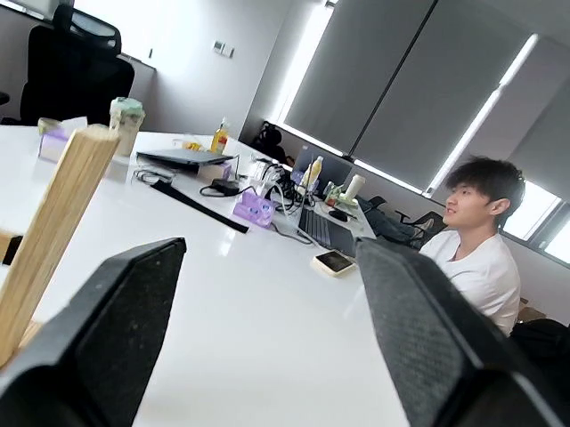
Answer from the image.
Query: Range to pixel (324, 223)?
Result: 985 mm
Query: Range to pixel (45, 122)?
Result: 636 mm
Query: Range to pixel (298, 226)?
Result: 854 mm
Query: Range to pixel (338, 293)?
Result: 617 mm
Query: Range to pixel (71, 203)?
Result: 180 mm
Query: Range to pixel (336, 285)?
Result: 649 mm
